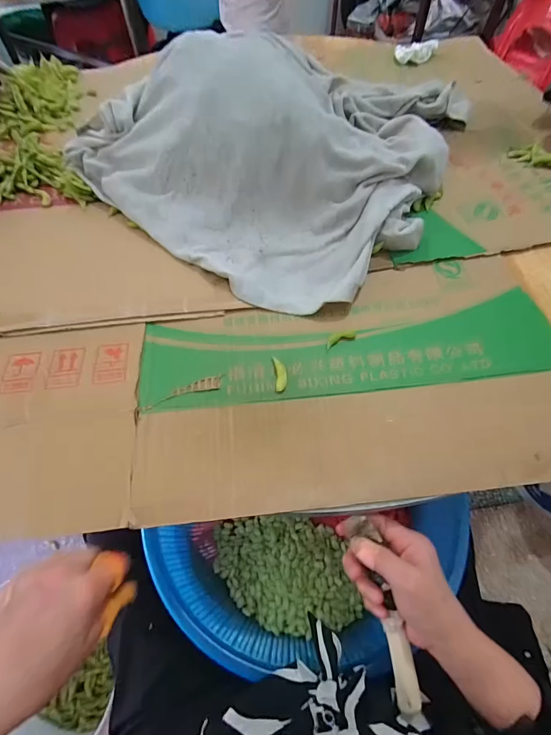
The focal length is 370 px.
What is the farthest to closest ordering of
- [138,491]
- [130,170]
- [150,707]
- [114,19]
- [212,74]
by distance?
[114,19] > [130,170] > [212,74] > [150,707] > [138,491]

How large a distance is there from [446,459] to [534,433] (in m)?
0.099

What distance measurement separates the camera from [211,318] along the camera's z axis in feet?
1.527

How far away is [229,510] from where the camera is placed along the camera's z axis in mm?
349

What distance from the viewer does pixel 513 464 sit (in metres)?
0.371

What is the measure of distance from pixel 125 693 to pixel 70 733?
1.899 ft

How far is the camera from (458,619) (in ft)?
1.027

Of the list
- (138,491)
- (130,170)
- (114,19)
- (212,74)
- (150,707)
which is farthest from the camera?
(114,19)

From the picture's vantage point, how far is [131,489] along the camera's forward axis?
1.175 ft

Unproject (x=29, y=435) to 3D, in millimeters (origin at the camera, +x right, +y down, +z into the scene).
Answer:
(-259, 71, 384)

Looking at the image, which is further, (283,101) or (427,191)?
(427,191)

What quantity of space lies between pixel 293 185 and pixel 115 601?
51.6 cm

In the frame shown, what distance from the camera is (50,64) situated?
81.3 centimetres

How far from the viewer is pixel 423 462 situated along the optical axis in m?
0.372

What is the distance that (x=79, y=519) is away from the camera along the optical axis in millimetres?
349

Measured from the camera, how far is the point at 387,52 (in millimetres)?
864

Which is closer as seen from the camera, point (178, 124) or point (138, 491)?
point (138, 491)

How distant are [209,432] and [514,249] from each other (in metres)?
0.499

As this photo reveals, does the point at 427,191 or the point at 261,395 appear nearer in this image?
the point at 261,395

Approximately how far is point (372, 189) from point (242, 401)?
36.6cm

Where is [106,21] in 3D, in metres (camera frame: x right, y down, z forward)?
(-0.893, -1.827, 1.937)

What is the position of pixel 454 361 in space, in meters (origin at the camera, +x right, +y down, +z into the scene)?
(0.209, -0.006, 0.428)

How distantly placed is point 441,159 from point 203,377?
1.527 feet
